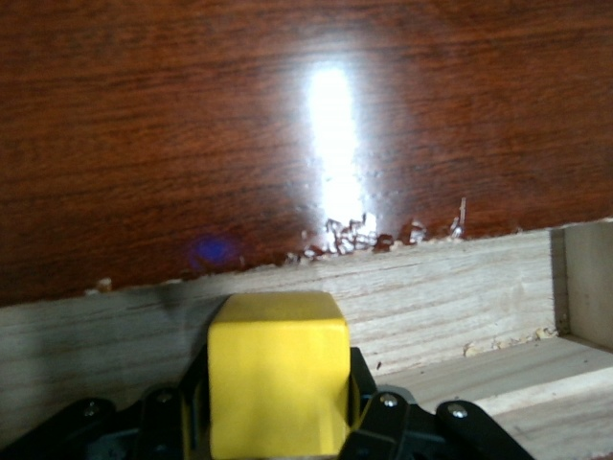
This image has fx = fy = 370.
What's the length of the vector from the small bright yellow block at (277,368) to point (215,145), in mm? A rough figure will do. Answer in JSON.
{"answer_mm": 82}
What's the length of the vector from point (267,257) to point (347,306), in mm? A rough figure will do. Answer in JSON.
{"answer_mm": 108}
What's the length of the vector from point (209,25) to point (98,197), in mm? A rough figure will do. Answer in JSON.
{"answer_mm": 49}
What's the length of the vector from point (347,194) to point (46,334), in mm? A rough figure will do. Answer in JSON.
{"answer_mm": 156}
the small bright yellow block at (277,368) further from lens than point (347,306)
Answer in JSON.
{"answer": false}
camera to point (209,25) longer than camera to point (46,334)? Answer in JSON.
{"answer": false}
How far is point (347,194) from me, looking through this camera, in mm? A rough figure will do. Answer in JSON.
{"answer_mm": 96}
